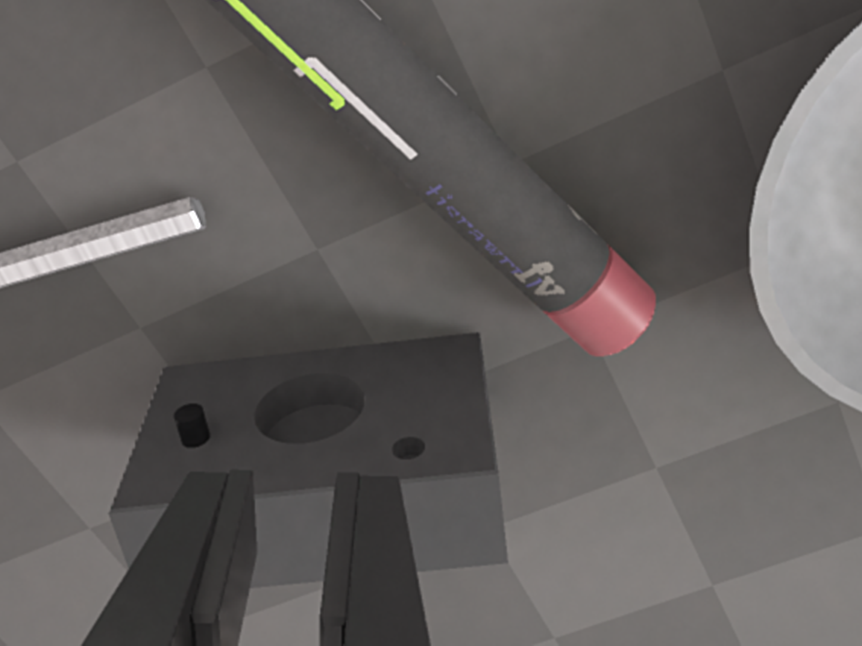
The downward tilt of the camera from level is 57 deg.
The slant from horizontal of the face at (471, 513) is 0 deg.
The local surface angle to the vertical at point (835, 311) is 43 deg.
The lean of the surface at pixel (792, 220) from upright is 44 deg.
